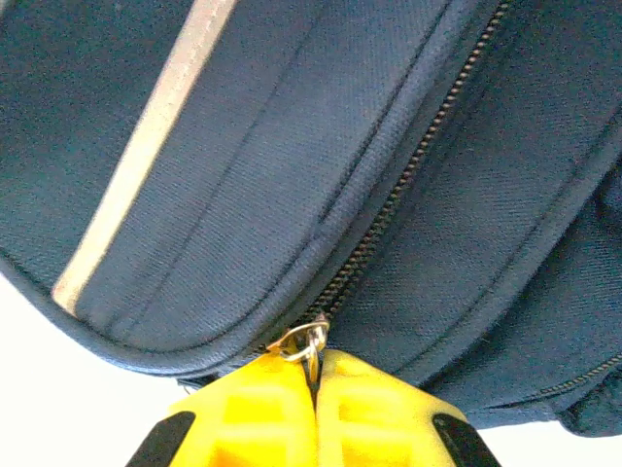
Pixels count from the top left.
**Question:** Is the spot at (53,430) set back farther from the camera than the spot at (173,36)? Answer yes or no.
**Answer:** yes

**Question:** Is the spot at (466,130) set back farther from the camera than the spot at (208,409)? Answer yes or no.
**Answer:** yes

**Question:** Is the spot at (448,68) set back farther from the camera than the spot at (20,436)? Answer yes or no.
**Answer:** no

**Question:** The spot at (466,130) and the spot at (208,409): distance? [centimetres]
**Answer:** 8.7

